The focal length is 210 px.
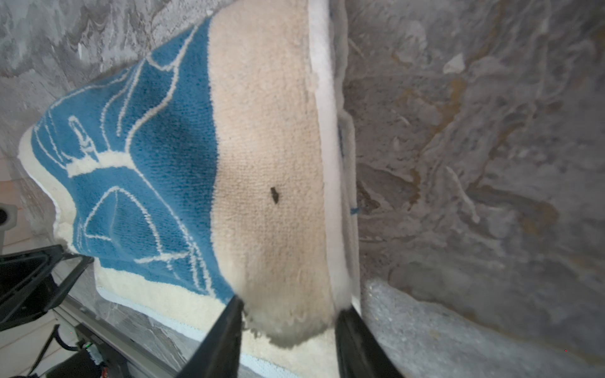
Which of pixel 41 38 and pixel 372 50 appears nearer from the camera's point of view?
pixel 372 50

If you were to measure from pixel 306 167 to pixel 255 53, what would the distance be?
4.3 cm

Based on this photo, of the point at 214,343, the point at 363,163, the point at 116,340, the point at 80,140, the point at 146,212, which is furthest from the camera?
the point at 116,340

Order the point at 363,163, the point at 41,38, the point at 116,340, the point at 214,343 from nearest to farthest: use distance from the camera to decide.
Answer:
the point at 214,343, the point at 363,163, the point at 41,38, the point at 116,340

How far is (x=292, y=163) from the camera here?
2.98 inches

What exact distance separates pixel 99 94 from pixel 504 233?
0.23 m

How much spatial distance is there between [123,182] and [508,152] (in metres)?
0.19

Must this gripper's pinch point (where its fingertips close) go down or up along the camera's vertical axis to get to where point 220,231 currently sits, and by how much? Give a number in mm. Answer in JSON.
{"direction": "up", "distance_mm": 33}

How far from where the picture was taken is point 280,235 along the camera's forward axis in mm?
79

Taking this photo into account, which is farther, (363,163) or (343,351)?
(363,163)

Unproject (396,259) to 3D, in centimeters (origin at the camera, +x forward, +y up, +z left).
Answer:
(9.7, -3.2, -5.0)

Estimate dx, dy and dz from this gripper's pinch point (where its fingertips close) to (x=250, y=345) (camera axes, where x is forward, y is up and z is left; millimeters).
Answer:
(60, -60, 27)

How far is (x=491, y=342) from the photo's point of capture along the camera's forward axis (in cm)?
8.6

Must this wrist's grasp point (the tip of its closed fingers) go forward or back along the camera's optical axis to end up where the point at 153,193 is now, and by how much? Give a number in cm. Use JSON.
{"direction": "forward", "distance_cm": 2.3}

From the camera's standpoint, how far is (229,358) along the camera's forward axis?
6.5 cm

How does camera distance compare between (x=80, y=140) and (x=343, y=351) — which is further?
(x=80, y=140)

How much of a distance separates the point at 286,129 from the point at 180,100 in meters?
0.05

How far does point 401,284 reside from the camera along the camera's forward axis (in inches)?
3.89

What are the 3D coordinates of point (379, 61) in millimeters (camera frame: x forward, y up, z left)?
(84, 46, -36)

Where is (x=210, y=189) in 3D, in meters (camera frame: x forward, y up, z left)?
(0.089, -0.002, 0.033)

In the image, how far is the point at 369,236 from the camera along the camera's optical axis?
101 mm

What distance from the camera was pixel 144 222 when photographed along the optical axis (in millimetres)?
131

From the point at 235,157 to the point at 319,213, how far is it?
3.9 centimetres

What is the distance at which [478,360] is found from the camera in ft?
0.30

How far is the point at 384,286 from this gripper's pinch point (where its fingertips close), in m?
0.05

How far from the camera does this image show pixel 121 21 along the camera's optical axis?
15.5 cm

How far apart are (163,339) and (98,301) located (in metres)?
0.18
